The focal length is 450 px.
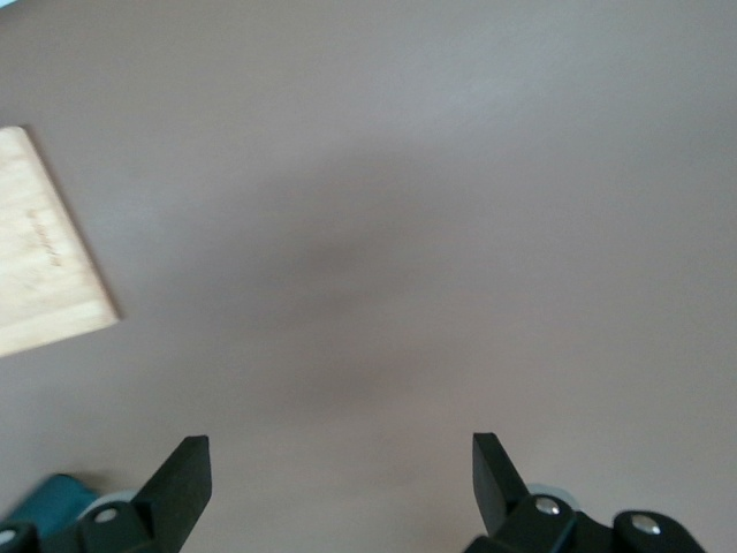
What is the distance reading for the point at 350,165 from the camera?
18.57 inches

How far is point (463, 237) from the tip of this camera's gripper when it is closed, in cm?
35.7

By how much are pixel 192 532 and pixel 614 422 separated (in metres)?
0.607

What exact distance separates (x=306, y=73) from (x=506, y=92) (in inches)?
7.86

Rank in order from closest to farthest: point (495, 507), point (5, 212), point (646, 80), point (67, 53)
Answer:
point (495, 507) → point (646, 80) → point (67, 53) → point (5, 212)

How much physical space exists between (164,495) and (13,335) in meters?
0.587

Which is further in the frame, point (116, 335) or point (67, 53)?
point (116, 335)

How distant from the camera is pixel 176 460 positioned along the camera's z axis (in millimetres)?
128

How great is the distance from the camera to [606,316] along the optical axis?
50.2 cm

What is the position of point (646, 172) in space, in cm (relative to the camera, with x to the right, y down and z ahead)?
(28.1, -10.8, 45.1)

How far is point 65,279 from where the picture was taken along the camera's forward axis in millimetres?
520

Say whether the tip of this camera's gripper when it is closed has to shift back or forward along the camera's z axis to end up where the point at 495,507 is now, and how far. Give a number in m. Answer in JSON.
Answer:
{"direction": "back", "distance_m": 0.042}

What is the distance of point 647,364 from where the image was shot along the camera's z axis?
1.696ft

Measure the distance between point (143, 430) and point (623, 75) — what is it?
2.317ft

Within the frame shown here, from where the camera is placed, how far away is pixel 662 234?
46.9 centimetres

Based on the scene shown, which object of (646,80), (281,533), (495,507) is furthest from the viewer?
(281,533)

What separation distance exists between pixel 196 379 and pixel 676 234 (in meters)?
0.585

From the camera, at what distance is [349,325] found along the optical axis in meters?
0.530

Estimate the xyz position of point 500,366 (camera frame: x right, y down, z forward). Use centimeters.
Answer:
(15.4, 10.6, 53.2)

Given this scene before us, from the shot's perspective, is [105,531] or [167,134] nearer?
[105,531]

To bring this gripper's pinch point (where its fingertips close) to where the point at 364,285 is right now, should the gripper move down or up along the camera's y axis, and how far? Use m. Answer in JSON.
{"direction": "up", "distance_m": 0.052}

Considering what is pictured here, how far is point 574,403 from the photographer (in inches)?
21.25

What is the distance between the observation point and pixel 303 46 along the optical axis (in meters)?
0.439

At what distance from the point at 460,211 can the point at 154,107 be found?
0.342 meters

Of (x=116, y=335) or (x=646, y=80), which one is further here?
(x=116, y=335)

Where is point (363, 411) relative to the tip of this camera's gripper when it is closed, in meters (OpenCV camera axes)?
(0.001, 0.110, 0.402)

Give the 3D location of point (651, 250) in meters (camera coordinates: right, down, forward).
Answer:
(0.301, -0.030, 0.476)
